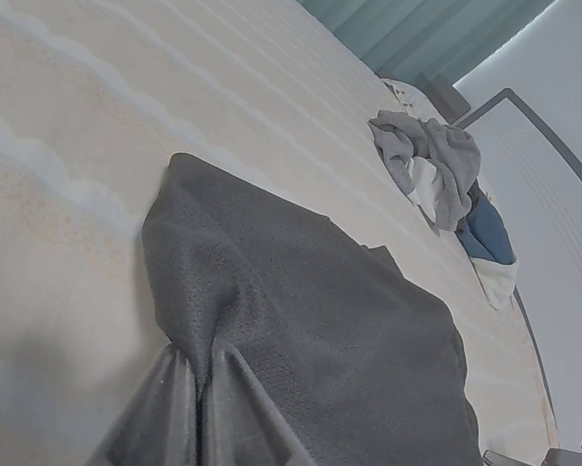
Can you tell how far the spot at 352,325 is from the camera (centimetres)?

17.9

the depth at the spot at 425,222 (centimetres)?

50.4

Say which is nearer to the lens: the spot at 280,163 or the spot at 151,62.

spot at 151,62

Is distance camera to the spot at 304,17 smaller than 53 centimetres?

No

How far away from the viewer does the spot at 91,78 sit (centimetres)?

13.1

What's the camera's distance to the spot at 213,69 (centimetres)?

23.0

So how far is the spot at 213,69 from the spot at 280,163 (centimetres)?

9.4

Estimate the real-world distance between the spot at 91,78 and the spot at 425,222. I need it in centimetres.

48.9

